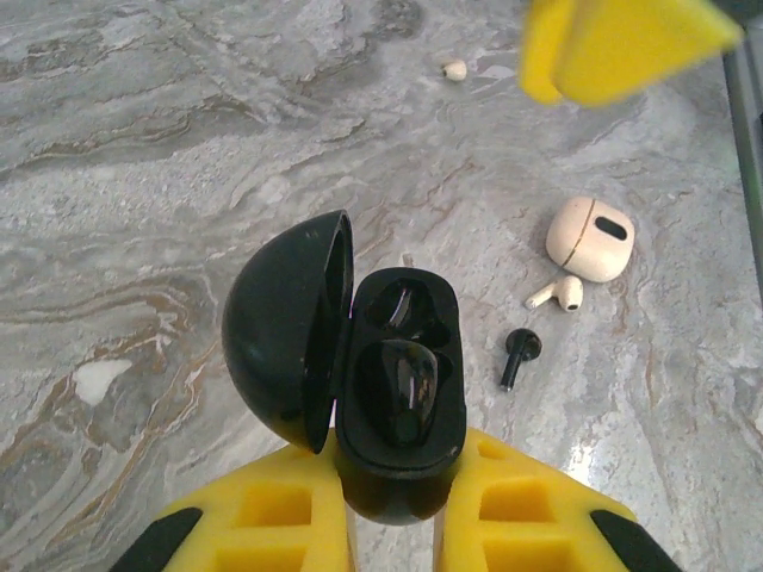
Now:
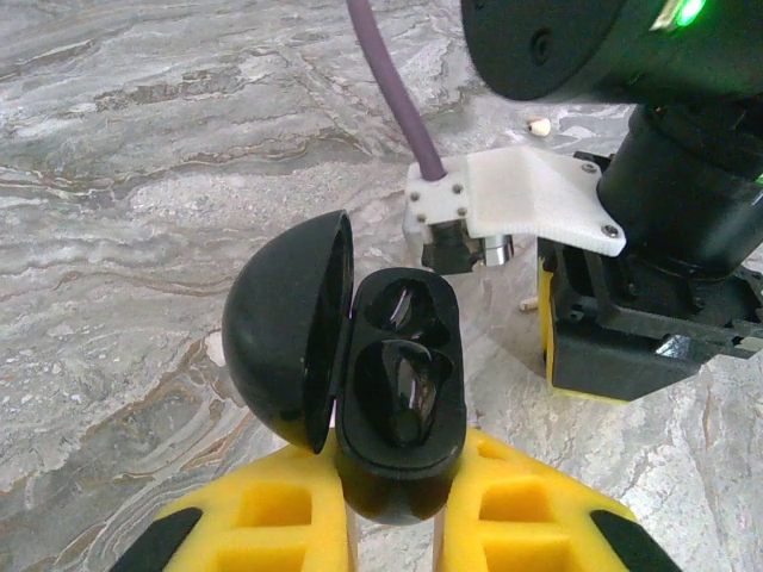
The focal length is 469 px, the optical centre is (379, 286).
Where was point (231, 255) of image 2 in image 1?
[102, 266]
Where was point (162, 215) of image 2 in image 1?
[10, 226]
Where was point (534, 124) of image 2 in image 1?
[449, 68]
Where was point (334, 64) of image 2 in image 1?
[217, 20]
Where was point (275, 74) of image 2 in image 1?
[146, 37]
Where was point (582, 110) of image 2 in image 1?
[500, 47]
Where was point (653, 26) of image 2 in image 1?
out of view
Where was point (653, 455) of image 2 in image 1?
[598, 426]
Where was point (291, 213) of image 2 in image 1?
[174, 205]
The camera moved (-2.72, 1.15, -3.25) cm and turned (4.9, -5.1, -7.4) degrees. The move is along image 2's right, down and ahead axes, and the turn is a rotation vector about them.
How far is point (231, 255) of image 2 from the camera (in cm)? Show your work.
Same point in image 1: (102, 266)
Lens distortion: small
Corrected for the turn = (102, 266) rotated by (-4.9, 5.1, 7.4) degrees = (158, 275)
Shift in x = 158 − 231 = -73 px
Pixels from centre = 158 − 379 = -221 px
Depth = (focal length × move right − pixels from centre × move ahead) / shift = (469 × (-2.72) − (-221) × (-3.25)) / (-73) = (-1275.68 − 718.25) / (-73) = -1993.93 / (-73) = 27.3 cm
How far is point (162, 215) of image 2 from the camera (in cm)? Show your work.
Same point in image 1: (10, 226)
Lens distortion: small
Corrected for the turn = (10, 226) rotated by (-4.9, 5.1, 7.4) degrees = (84, 228)
Shift in x = 84 − 162 = -78 px
Pixels from centre = 84 − 379 = -295 px
Depth = (focal length × move right − pixels from centre × move ahead) / shift = (469 × (-2.72) − (-295) × (-3.25)) / (-78) = (-1275.68 − 958.75) / (-78) = -2234.43 / (-78) = 28.6 cm
